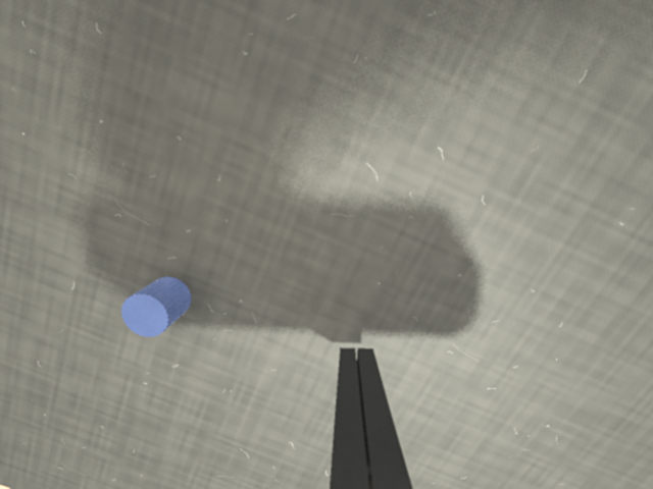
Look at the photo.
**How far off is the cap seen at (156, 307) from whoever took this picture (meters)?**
Depth: 0.123 meters.

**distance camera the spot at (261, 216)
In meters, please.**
The depth is 0.130 meters.

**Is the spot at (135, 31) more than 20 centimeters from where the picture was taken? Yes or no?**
No.

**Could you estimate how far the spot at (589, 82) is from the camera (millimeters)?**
110 millimeters, roughly.

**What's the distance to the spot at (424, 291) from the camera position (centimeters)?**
About 13.5 centimeters from the camera.

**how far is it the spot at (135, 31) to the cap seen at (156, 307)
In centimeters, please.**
Around 11.0 centimeters.

